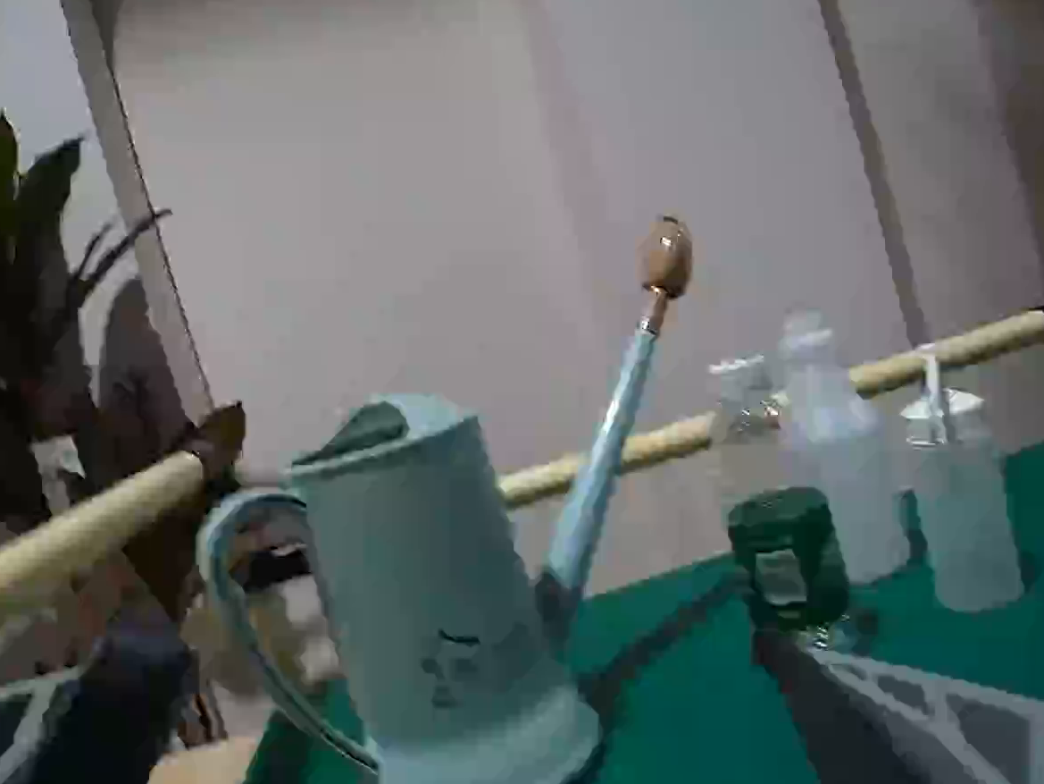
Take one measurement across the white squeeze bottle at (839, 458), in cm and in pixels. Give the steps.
Physical size ≈ 19.3 cm
Endpoints: (794, 314), (878, 578)
Size in the image = √((878 − 794)² + (578 − 314)²) = 277 px
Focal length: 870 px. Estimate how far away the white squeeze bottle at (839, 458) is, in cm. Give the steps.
Distance from the camera = focal length × physical size ÷ size in the image = 870 × 19.3 ÷ 277 = 60.6 cm
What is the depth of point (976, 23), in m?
1.76
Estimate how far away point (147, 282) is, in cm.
148.1
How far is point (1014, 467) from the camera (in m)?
0.71
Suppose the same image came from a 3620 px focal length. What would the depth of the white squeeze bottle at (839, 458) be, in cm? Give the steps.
Distance from the camera = focal length × physical size ÷ size in the image = 3620 × 19.3 ÷ 277 = 252.2 cm
